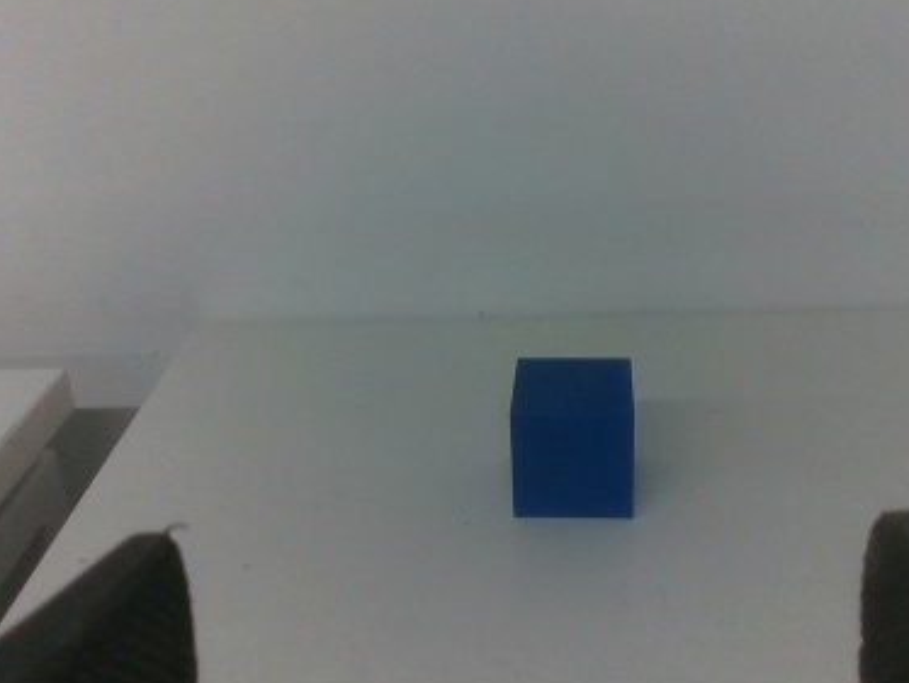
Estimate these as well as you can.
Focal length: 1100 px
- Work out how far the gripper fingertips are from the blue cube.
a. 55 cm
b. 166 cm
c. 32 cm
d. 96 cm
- c
